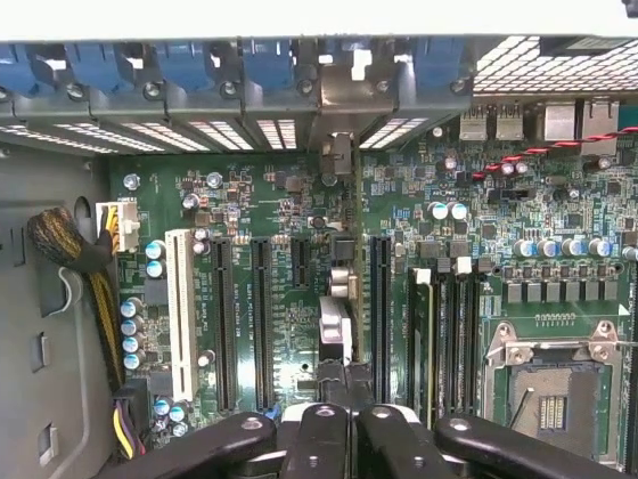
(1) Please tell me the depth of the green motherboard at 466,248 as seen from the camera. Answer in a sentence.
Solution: The estimated depth of the green motherboard at 466,248 from the camera is 230 mm.
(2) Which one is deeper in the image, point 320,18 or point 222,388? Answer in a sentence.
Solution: Of the pair point 222,388 and point 320,18, the one farther out is point 222,388.
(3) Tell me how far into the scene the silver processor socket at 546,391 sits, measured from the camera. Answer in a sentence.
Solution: The estimated depth of the silver processor socket at 546,391 from the camera is 243 mm.
